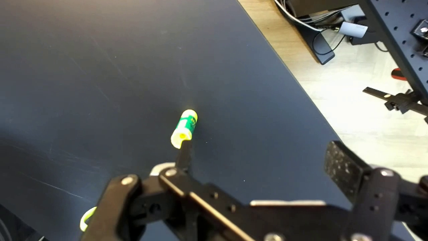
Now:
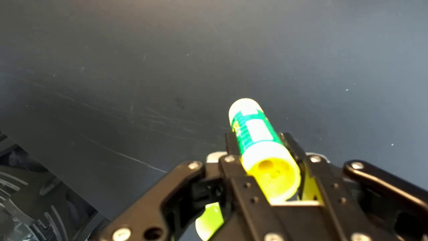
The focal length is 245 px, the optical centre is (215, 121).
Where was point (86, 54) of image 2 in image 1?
[13, 110]
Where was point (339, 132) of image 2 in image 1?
[205, 171]
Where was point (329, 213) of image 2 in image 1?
on the gripper
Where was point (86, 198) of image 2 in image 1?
[18, 216]
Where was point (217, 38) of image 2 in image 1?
[109, 105]
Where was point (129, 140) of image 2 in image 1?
[50, 173]
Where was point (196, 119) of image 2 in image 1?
[100, 159]
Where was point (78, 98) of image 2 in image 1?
[8, 142]
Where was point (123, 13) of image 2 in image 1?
[39, 84]
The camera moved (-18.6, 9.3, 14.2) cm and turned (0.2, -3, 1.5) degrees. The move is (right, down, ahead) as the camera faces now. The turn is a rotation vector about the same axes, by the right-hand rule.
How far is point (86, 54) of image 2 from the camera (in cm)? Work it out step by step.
Same point in image 1: (13, 110)
Lens distortion: small
Corrected for the turn = (13, 110) rotated by (-0.2, 3, -1.5) degrees = (33, 116)
Disparity in y = 116 − 54 = 62 px
Pixels from centre = 116 − 121 = -5 px
Depth = (focal length × move down − pixels from centre × move ahead) ÷ disparity = (245 × 9.3 − (-5) × 14.2) ÷ 62 = (2278.5 − (-71)) ÷ 62 = 2349.5 ÷ 62 = 37.9 cm
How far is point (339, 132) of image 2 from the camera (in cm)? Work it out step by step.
Same point in image 1: (205, 171)
Lens distortion: small
Corrected for the turn = (205, 171) rotated by (-0.2, 3, -1.5) degrees = (219, 172)
Disparity in x = 219 − 339 = -120 px
Pixels from centre = 219 − 215 = 4 px
Depth = (focal length × move right − pixels from centre × move ahead) ÷ disparity = (245 × (-18.6) − 4 × 14.2) ÷ (-120) = (-4557 − 56.8) ÷ (-120) = -4613.8 ÷ (-120) = 38.4 cm
